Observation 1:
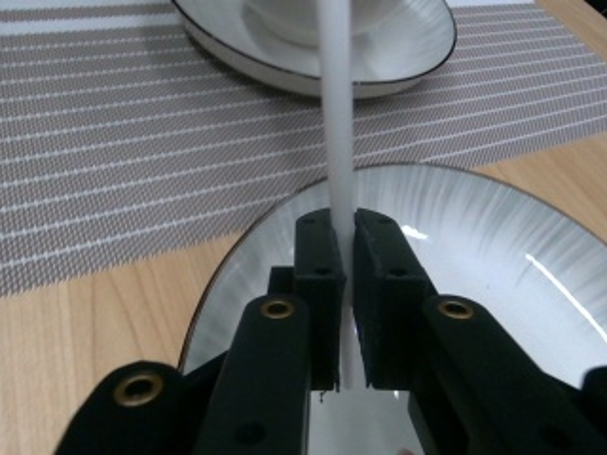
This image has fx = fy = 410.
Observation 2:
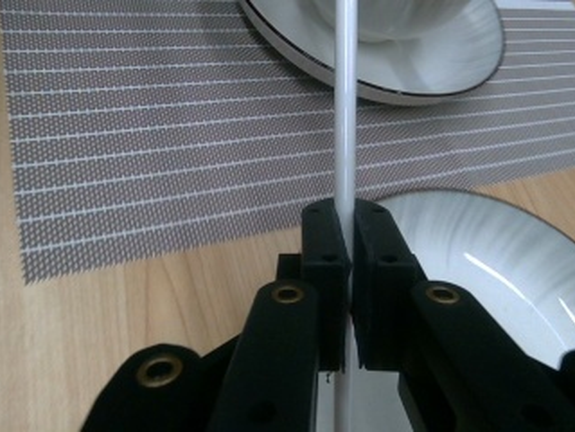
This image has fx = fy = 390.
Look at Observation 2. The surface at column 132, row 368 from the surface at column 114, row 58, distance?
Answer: The distance of the surface at column 132, row 368 from the surface at column 114, row 58 is about 18.6cm.
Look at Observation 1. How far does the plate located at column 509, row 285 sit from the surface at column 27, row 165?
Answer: The Euclidean distance from the surface at column 27, row 165 to the plate located at column 509, row 285 measures 21.1cm.
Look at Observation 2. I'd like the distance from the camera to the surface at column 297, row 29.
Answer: The photo places the surface at column 297, row 29 at a depth of 23.1cm.
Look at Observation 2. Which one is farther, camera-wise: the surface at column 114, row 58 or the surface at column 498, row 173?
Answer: Between the surface at column 498, row 173 and the surface at column 114, row 58, the one that lies farther from the camera is the surface at column 498, row 173.
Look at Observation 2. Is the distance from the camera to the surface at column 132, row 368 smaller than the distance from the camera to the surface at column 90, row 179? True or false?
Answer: true
